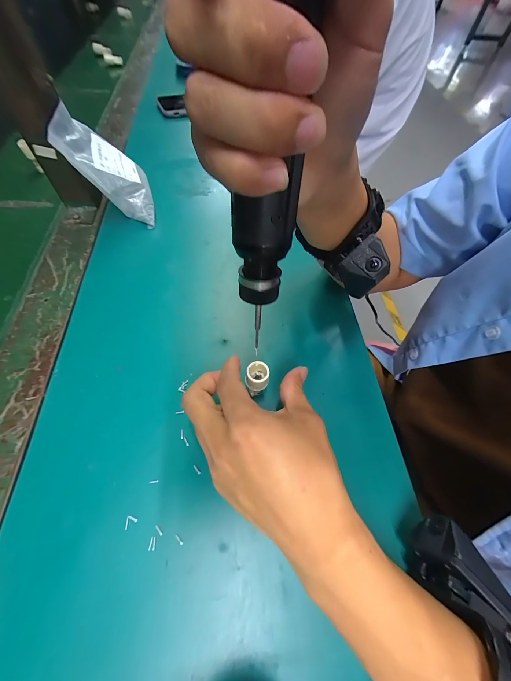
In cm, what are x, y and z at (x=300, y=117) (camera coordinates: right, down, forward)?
(1.6, -7.9, 9.6)

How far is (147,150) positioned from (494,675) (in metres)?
0.67

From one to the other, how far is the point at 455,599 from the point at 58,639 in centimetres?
23.8

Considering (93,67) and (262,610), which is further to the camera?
(93,67)

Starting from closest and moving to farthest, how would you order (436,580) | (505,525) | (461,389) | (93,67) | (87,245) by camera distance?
1. (436,580)
2. (505,525)
3. (461,389)
4. (87,245)
5. (93,67)

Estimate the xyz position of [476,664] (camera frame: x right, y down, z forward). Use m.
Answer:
(0.105, 0.153, 0.128)

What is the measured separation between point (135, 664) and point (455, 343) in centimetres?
33.9

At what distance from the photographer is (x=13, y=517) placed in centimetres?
18.9

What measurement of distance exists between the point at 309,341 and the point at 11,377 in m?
0.29

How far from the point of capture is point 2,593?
0.17 m

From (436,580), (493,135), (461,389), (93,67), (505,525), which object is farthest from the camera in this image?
(93,67)

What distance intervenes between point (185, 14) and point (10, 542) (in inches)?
11.52

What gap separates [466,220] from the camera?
22.2 cm

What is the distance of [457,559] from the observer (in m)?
0.16

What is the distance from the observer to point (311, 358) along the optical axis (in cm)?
29.6

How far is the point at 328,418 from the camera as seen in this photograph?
0.26 m

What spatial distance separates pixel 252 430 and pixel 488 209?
24.5 cm

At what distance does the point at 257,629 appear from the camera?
174 mm

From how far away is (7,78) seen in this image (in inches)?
10.01

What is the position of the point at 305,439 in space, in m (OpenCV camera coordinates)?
(0.030, 0.059, 0.161)

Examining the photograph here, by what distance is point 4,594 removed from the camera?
0.17 meters

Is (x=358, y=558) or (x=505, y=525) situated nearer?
(x=358, y=558)
